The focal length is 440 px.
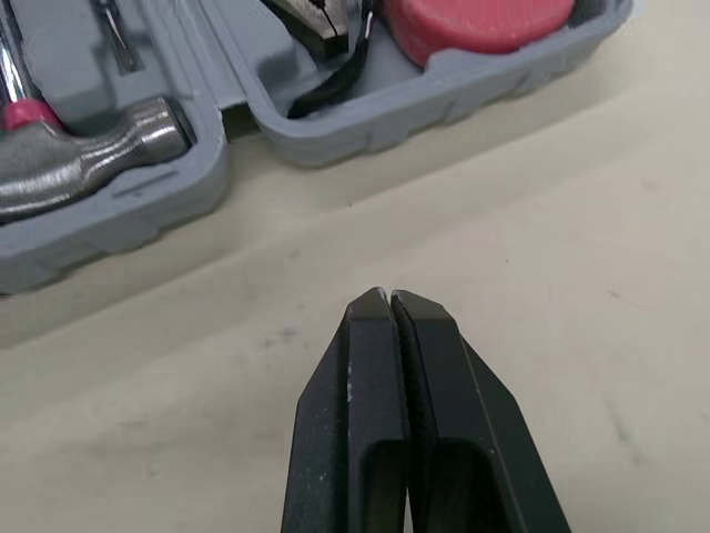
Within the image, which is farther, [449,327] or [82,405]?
[82,405]

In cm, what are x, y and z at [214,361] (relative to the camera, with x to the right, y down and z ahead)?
(-3.5, 2.3, 10.7)

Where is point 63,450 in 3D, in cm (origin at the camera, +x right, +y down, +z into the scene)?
(-6.8, 4.2, 10.0)

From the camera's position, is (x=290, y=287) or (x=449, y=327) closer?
(x=449, y=327)

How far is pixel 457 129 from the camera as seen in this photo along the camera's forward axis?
12.8 centimetres

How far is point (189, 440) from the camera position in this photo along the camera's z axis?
101mm

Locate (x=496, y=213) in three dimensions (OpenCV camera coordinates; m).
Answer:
(0.039, -0.015, 0.120)

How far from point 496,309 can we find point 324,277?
4.5cm

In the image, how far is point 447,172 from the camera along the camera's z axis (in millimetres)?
124

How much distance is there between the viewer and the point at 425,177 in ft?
0.40

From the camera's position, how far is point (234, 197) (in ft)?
0.39

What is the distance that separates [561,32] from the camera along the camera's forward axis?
0.399 ft

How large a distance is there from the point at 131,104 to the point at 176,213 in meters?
0.04

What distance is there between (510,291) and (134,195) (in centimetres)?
9.7

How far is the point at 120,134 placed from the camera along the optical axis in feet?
0.36

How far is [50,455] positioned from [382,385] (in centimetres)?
8.7

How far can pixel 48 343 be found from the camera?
0.351 ft

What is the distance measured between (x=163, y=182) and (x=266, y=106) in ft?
0.11

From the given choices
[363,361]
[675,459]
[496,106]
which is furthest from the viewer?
[496,106]

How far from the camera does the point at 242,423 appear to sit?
0.336 feet

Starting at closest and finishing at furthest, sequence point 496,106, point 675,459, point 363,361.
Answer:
1. point 363,361
2. point 675,459
3. point 496,106

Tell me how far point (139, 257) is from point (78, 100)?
0.05 metres

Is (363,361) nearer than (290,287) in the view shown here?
Yes
